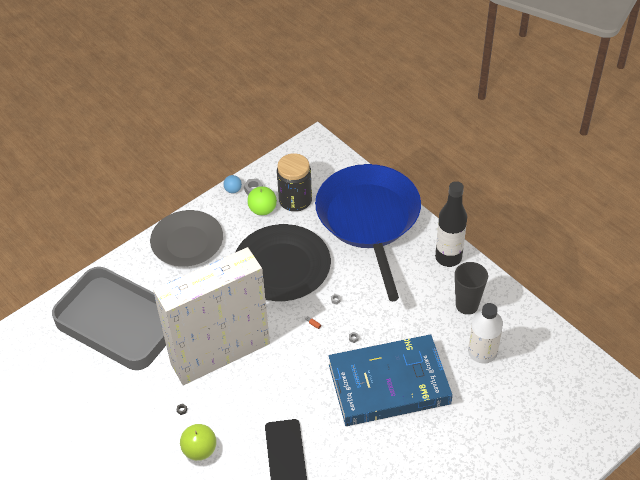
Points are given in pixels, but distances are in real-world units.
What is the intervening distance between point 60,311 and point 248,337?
1.406 feet

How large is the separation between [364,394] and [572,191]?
1.66 meters

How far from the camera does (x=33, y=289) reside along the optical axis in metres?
3.37

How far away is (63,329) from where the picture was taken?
90.51 inches

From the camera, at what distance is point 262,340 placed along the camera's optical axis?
225.7 cm

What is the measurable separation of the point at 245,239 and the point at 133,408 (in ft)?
1.54

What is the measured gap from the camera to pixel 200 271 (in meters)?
2.08

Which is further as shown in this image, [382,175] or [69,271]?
[69,271]

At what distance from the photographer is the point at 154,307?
234.5 cm

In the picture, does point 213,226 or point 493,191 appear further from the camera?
point 493,191

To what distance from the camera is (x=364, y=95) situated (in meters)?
3.88

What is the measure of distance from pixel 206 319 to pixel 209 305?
1.58 inches

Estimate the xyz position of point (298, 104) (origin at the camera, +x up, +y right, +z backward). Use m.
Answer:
(0.481, -0.076, -3.861)

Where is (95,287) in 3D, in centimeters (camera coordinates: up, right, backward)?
(-10.4, -49.1, -238.3)

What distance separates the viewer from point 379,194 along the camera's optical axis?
8.313 ft

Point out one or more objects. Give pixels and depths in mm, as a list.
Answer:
- plate [186, 238]: 2463 mm
- book [389, 380]: 2178 mm

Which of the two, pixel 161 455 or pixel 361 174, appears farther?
pixel 361 174

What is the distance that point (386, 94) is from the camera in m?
3.88
